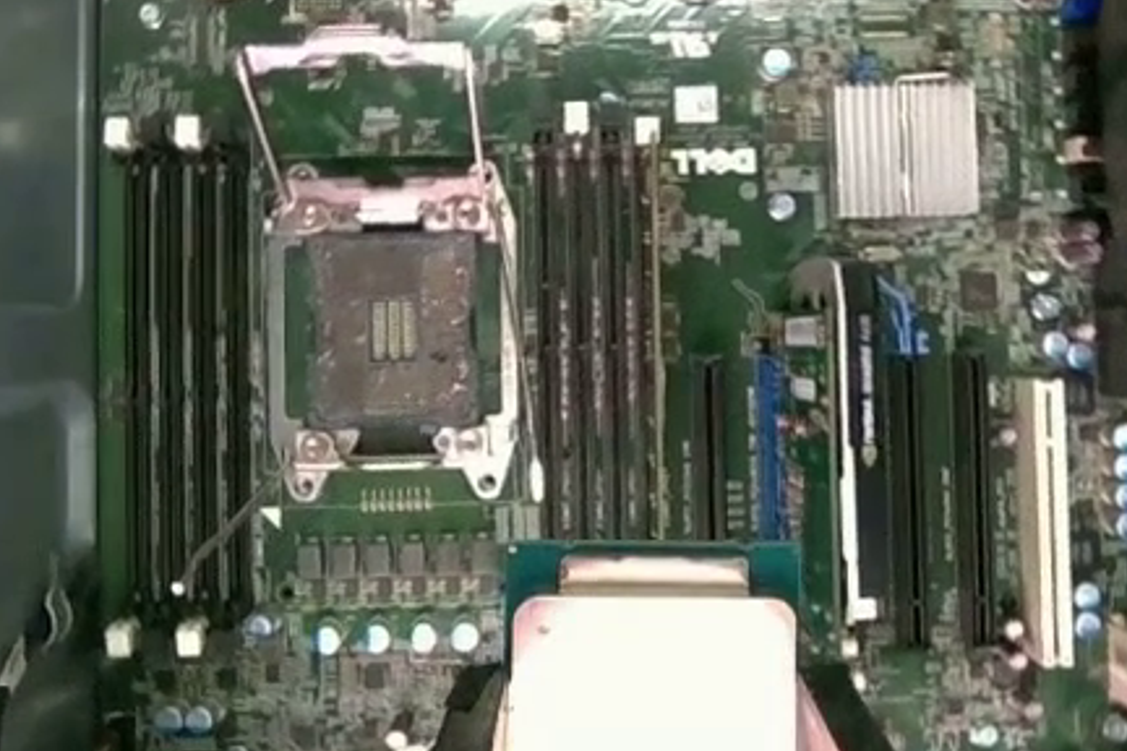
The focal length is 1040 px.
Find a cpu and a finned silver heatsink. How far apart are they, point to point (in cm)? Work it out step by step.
Cpu: pixel (643, 736), depth ≈ 15.2 cm
Finned silver heatsink: pixel (903, 149), depth ≈ 31.7 cm
Gap in the image plane ≈ 13.9 cm
Depth gap = 31.7 - 15.2 = 16.5 cm
Distance = √(gap in the image plane² + depth gap²) = √(13.9² + 16.5²) = 21.6 cm
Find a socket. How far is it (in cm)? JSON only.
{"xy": [387, 327], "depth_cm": 31.5}
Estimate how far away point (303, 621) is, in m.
0.314
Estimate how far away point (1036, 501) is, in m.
0.309
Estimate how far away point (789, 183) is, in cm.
32.5
